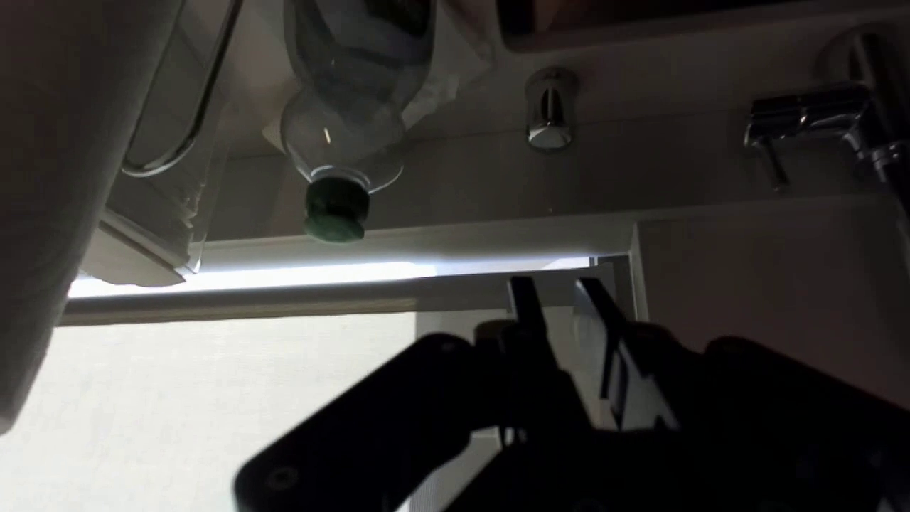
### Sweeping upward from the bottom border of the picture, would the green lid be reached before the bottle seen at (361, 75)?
yes

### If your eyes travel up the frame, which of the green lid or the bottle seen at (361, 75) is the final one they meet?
the bottle

